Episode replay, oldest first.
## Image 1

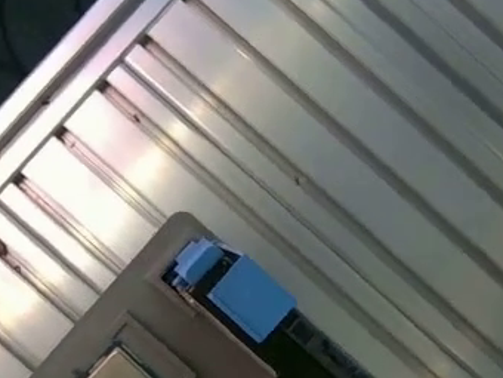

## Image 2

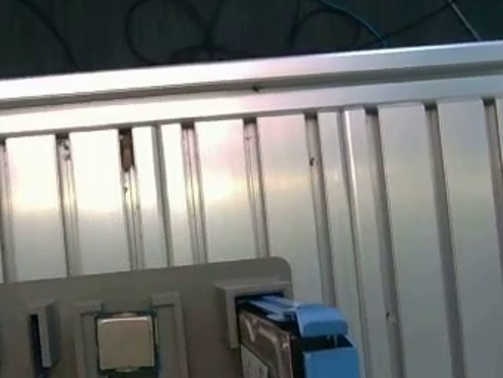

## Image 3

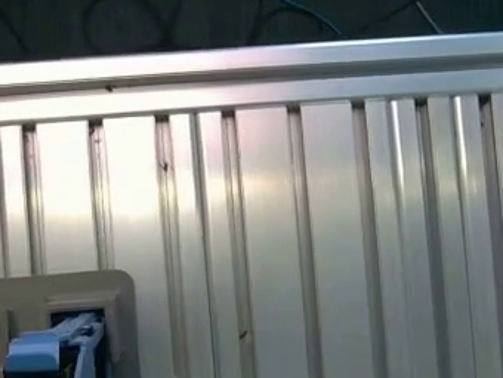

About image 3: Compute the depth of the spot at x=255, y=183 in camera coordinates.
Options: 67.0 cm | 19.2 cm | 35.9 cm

35.9 cm

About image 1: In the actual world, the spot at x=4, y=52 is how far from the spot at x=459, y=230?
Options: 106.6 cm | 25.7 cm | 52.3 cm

106.6 cm

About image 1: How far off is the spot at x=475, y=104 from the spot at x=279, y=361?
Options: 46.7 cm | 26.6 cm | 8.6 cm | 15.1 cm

26.6 cm

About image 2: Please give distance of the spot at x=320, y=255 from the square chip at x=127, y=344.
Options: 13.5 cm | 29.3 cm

13.5 cm

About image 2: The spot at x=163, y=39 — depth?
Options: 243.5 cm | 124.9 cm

124.9 cm

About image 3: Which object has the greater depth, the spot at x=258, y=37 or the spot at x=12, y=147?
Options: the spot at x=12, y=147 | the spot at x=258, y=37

the spot at x=258, y=37

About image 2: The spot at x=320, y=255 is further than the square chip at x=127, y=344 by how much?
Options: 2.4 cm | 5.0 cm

5.0 cm

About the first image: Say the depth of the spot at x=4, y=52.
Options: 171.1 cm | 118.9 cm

118.9 cm

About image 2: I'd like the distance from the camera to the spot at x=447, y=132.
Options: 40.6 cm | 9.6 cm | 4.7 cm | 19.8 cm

40.6 cm

